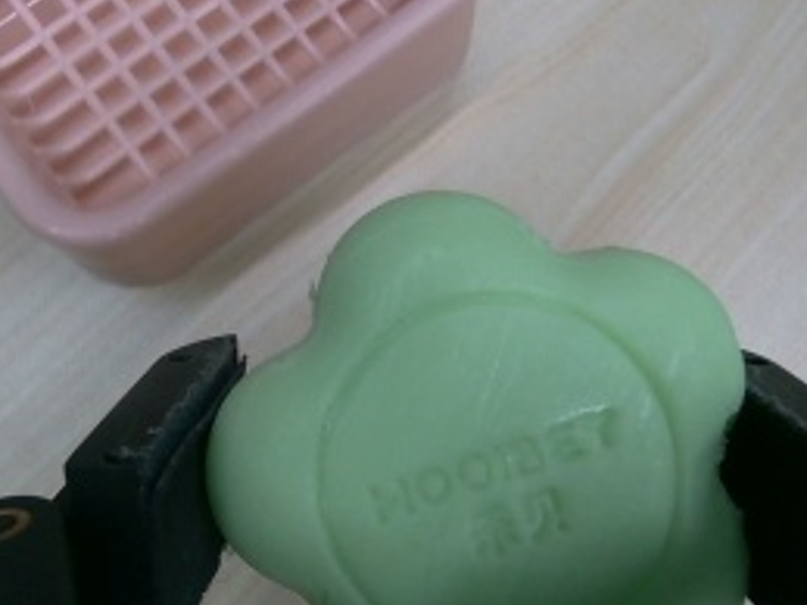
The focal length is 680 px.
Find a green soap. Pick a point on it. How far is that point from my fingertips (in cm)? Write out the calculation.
Where the fingertips would meet: pixel (456, 385), depth ≈ 11.4 cm
Green soap: pixel (465, 456), depth ≈ 7.3 cm
Forward = object depth − fingertip depth = 7.3 − 11.4 = -4.1 cm
Right of the fingertips ≈ -0.2 cm
Down from the fingertips ≈ 0.5 cm
Straight-line distance = √(forward² + right² + down²) = √((-4.1)² + (-0.2)² + 0.5²) = 4.1 cm
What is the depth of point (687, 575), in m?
0.077
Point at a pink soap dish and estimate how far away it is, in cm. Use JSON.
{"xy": [148, 91], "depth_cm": 16.0}
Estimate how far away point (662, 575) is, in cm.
7.6
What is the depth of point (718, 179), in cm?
18.1
